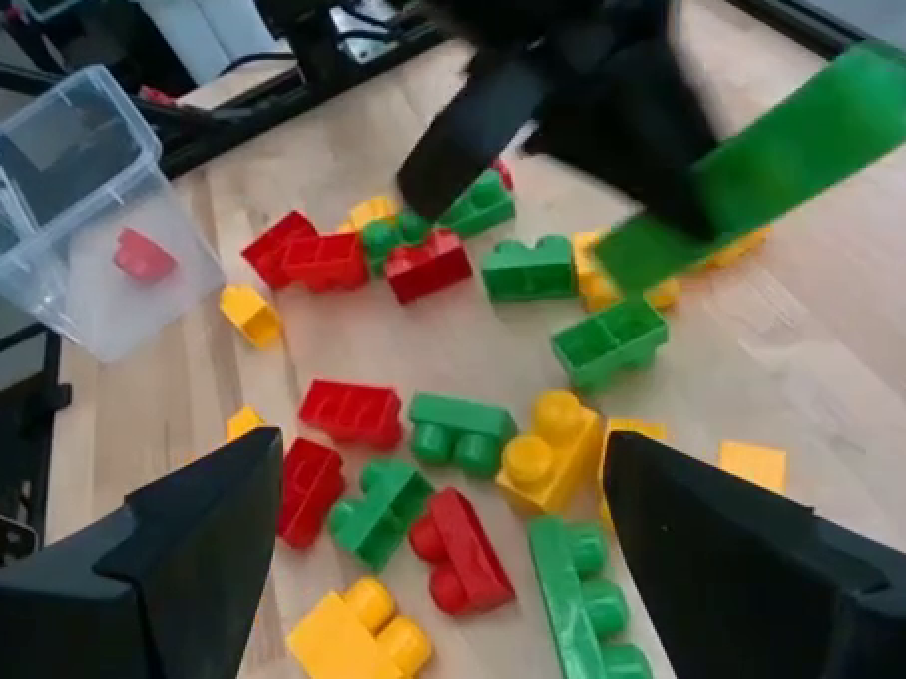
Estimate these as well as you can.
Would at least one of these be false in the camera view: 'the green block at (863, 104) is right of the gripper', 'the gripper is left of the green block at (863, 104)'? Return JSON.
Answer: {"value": "no"}
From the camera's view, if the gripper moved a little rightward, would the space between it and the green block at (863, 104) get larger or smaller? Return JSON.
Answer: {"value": "smaller"}
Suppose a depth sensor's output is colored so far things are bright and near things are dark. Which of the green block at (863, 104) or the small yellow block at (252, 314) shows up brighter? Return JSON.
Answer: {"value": "the small yellow block"}
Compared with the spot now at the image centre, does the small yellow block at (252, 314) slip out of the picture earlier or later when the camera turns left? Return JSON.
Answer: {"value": "later"}
